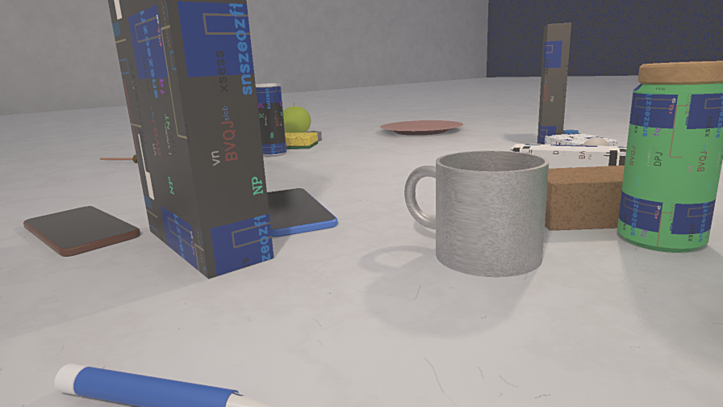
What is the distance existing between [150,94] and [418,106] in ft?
4.790

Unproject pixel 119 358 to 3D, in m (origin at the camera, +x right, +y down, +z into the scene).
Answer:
(-0.141, 0.090, 0.272)

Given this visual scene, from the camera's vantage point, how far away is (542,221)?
0.356 metres

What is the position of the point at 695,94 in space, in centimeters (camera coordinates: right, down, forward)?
(24.3, -7.9, 34.0)

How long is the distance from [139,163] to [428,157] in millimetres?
481

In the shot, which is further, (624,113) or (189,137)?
(624,113)

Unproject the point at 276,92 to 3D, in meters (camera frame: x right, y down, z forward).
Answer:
(-0.157, -0.204, 0.860)

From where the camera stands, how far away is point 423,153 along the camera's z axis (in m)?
0.854

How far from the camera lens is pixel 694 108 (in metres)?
0.342

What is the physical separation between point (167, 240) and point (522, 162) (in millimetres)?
331

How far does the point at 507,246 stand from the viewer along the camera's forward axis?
345mm

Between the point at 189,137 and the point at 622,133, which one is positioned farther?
the point at 622,133

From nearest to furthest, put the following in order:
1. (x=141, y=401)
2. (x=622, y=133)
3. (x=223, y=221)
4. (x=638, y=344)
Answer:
(x=141, y=401), (x=638, y=344), (x=223, y=221), (x=622, y=133)

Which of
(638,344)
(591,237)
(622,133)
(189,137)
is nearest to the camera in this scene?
(638,344)

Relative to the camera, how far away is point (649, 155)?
1.205 feet

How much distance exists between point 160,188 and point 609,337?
0.370 m

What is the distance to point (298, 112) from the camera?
111.9cm

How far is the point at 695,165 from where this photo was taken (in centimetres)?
35.3

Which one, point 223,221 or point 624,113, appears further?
point 624,113

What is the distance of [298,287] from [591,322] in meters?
0.199

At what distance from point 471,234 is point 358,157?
1.691 feet

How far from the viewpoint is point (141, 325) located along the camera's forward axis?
30.8cm

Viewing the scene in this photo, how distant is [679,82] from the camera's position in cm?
34.5
